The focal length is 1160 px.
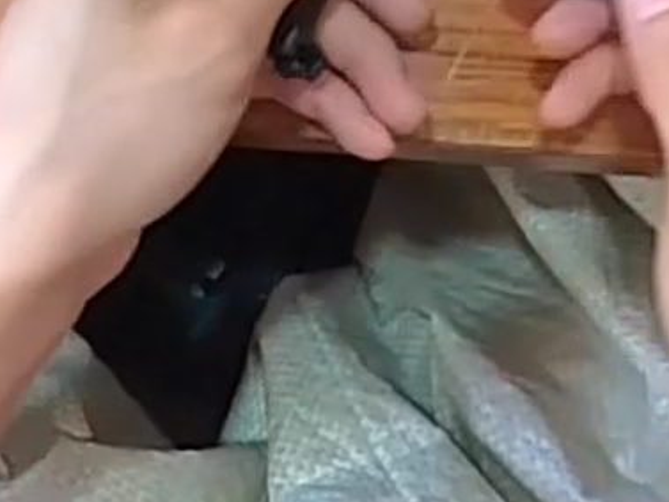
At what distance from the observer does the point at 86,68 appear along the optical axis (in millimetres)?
216

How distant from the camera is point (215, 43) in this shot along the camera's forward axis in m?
0.218

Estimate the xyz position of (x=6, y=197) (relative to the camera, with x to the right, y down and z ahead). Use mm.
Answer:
(-62, -10, 216)

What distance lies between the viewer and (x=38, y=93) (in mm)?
217

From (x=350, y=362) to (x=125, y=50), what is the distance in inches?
9.15

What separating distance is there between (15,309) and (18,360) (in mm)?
18

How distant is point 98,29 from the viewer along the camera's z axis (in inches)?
8.54

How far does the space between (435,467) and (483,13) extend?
15.5 cm

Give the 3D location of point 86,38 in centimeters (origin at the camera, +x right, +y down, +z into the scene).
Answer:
(-4.7, -4.0, 21.7)

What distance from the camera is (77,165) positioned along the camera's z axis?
0.704ft

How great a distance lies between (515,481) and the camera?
1.281 ft

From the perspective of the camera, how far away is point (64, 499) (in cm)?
35.6

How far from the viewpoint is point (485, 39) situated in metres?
0.296

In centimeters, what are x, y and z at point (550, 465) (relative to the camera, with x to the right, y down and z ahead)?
(6.8, 6.8, 37.7)

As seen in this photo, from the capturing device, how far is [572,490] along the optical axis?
36.6 centimetres

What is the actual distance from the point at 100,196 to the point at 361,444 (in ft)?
0.673
